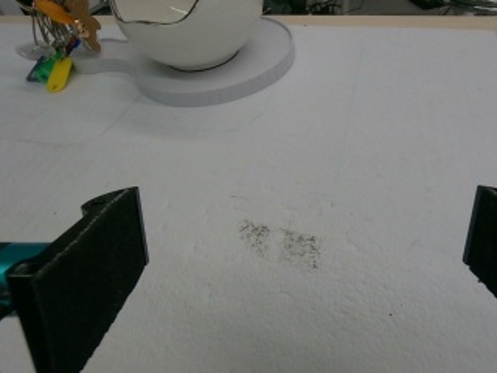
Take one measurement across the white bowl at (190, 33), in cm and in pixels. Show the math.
Actual span ≈ 11.0 cm
Opposite edges: (125, 34), (252, 34)
Span in the image = 252 − 125 = 127 px
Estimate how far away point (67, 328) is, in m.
0.06
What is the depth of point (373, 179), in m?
0.22
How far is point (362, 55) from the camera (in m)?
0.33
